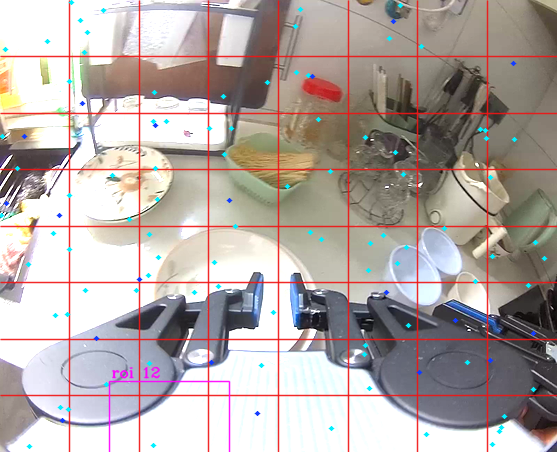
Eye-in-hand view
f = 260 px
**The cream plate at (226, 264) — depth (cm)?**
35.7 cm

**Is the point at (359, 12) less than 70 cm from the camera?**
Yes

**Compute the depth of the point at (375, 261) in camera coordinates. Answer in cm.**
44.8 cm

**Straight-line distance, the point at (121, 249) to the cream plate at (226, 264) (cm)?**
15.6 cm

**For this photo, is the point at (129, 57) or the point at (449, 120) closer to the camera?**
The point at (129, 57)

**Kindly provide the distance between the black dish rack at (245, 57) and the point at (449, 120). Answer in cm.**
58.9 cm

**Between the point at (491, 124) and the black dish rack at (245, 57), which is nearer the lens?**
The black dish rack at (245, 57)

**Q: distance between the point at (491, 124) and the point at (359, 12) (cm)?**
67.4 cm

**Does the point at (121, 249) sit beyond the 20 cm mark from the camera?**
Yes

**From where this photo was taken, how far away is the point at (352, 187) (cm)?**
56.0 cm

